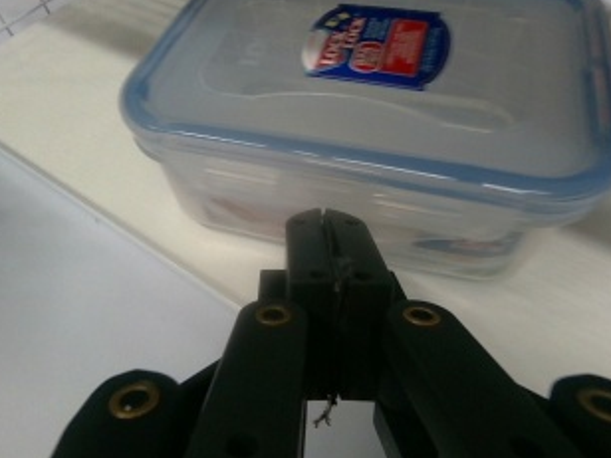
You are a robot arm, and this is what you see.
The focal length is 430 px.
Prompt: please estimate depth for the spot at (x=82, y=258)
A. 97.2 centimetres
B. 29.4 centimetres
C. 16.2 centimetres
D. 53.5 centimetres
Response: C. 16.2 centimetres

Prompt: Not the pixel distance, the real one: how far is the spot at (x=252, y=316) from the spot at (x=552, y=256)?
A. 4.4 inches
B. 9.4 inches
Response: A. 4.4 inches

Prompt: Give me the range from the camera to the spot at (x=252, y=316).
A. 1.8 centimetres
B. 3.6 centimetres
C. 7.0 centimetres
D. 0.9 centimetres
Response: C. 7.0 centimetres

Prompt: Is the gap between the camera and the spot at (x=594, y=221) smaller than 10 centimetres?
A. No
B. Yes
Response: A. No

